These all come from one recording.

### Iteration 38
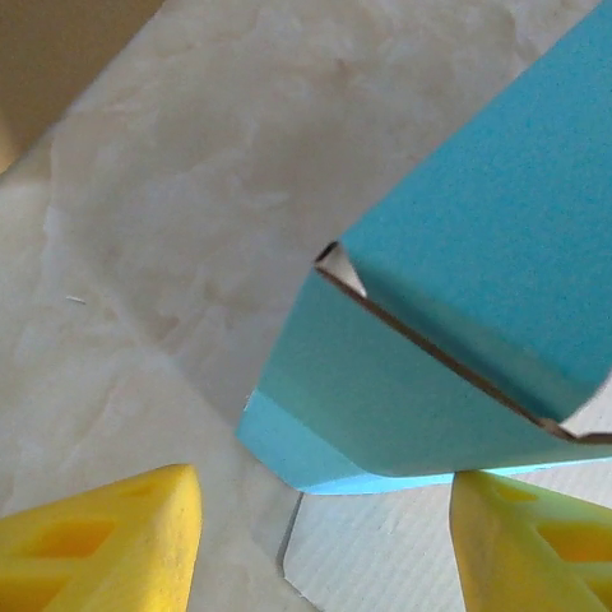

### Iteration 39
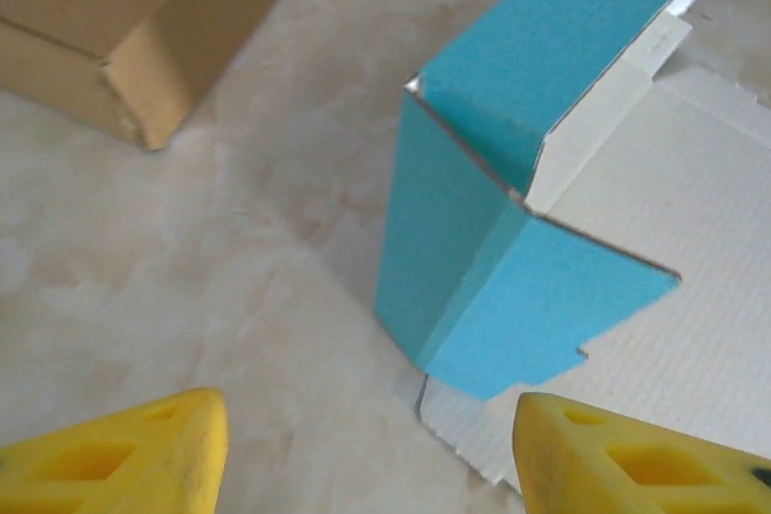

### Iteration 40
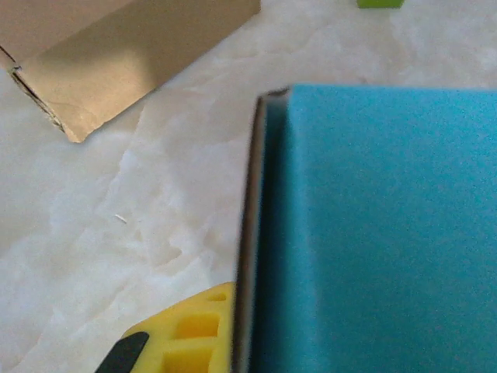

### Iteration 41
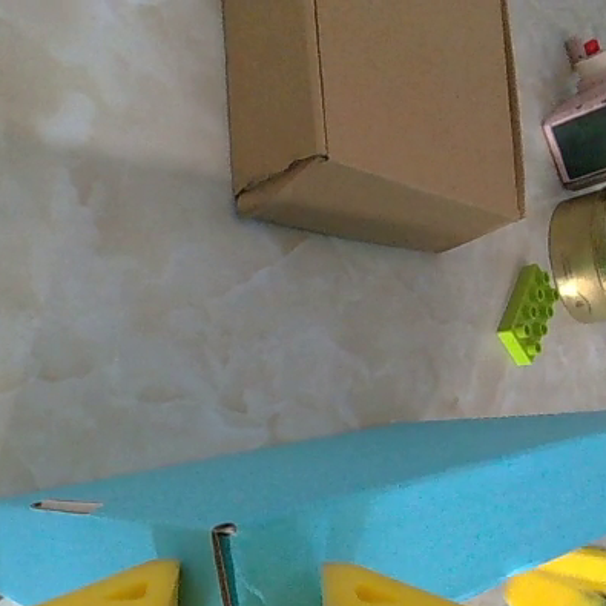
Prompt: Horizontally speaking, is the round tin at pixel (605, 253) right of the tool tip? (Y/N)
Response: Y.

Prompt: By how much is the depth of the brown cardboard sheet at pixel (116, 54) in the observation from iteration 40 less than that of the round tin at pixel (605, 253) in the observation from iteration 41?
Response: 258mm.

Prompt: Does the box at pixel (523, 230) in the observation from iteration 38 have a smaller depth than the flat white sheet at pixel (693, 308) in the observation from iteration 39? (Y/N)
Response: Y.

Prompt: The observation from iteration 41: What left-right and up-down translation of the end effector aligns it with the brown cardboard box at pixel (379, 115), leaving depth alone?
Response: 51mm to the right, then 59mm up.

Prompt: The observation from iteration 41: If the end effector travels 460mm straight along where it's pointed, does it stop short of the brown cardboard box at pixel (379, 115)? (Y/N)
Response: N.

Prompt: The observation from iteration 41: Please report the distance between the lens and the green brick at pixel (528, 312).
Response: 382mm.

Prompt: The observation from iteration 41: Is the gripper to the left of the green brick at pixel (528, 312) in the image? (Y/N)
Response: Y.

